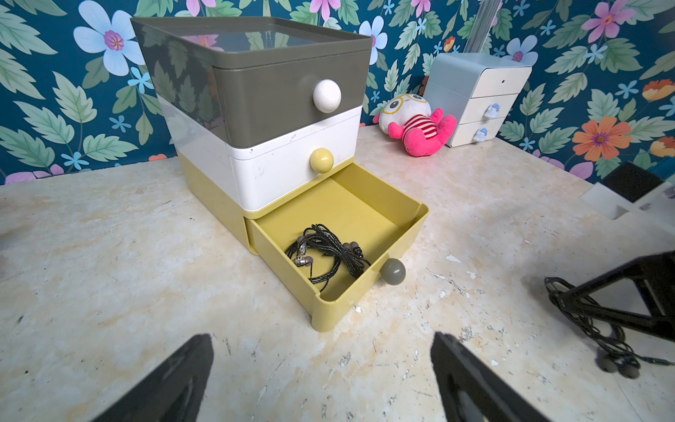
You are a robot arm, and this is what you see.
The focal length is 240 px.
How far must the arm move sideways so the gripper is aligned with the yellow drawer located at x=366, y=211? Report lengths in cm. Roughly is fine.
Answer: right 7 cm
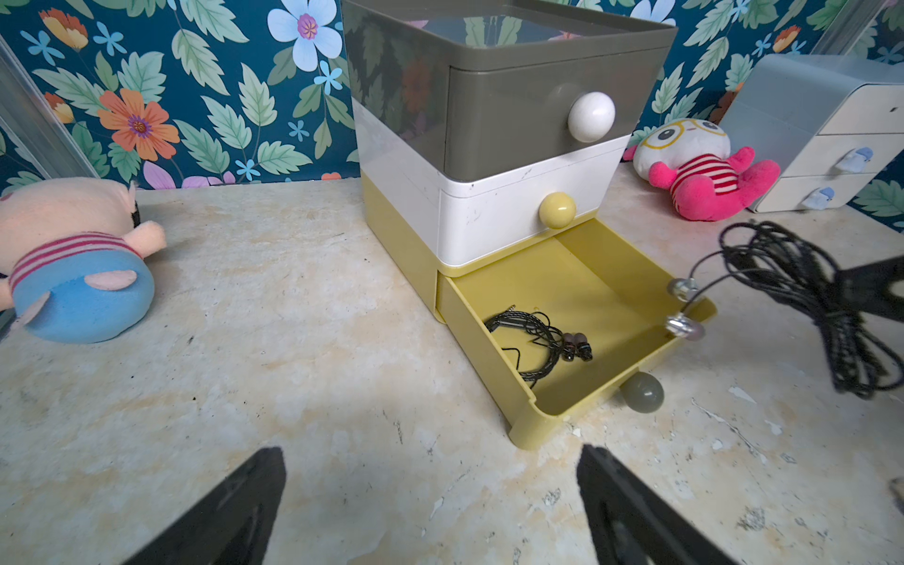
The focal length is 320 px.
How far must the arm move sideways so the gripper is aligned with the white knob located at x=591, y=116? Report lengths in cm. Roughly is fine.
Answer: right 10 cm
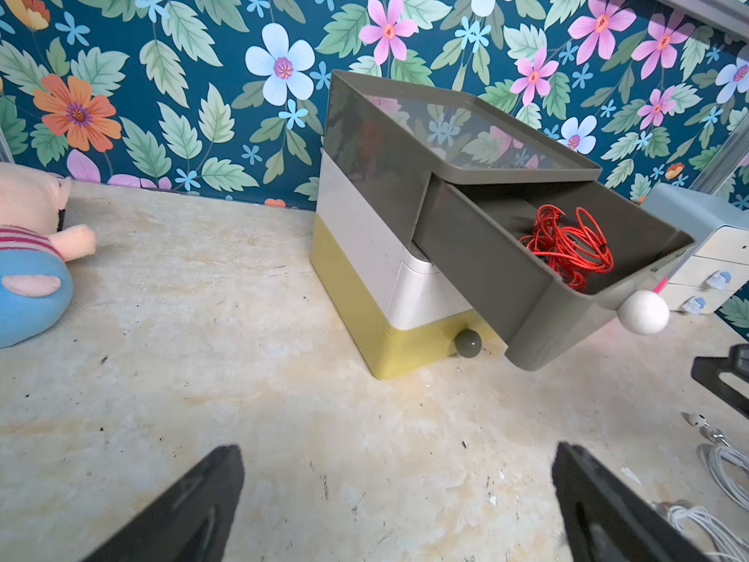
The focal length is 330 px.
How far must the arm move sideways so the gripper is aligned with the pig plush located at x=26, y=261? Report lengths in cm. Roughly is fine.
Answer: left 29 cm
